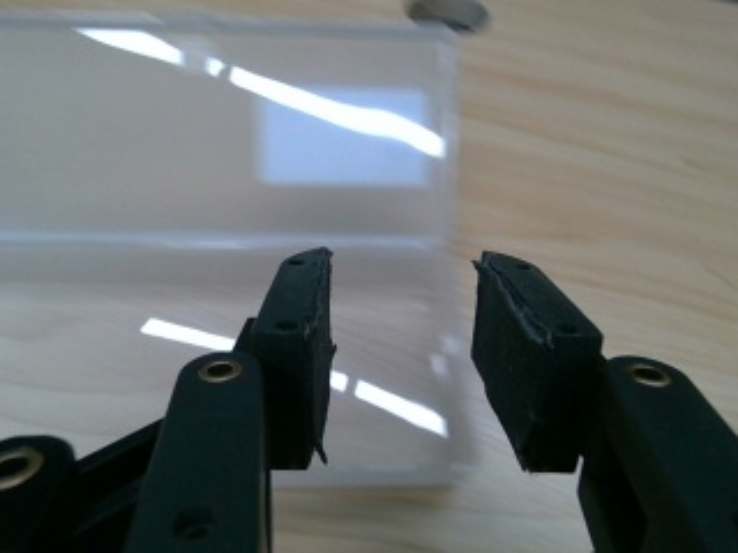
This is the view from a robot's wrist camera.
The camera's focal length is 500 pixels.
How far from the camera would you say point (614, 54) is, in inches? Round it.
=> 11
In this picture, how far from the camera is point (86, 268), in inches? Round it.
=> 7
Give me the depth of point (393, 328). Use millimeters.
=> 176
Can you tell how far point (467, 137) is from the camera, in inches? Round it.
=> 9
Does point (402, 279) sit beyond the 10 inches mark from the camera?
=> No.
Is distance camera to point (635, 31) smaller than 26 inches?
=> Yes.
